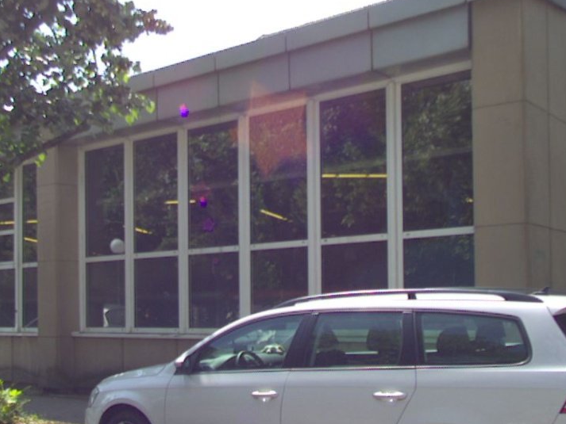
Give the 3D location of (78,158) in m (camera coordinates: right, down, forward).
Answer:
(-3.43, -0.87, 13.22)

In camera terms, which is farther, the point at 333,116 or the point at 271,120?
the point at 333,116

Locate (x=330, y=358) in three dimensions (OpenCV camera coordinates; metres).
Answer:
(0.32, 0.96, 5.30)

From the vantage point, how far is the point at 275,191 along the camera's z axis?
31469 mm

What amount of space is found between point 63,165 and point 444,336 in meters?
9.37

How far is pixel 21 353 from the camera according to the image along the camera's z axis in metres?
13.6

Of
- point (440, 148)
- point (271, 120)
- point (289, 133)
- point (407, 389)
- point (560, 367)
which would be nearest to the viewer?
point (560, 367)

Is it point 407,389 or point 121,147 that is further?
point 121,147

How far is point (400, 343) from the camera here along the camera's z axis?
16.3 feet

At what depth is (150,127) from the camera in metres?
12.4

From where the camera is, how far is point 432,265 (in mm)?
10498

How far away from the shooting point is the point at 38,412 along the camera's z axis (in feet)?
32.3

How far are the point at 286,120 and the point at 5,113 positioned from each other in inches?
292

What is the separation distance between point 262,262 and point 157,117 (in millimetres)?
2879

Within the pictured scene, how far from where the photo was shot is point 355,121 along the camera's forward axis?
1817 centimetres

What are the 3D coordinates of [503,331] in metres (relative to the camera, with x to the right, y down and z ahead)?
(1.29, 0.69, 4.74)

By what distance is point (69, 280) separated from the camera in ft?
42.2

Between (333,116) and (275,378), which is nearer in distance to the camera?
(275,378)

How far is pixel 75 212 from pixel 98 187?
559mm

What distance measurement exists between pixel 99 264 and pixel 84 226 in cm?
68

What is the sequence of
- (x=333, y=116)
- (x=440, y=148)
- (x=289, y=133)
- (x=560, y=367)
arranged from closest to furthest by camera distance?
(x=560, y=367) < (x=440, y=148) < (x=333, y=116) < (x=289, y=133)

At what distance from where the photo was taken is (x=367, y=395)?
499 centimetres

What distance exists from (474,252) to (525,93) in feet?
8.05
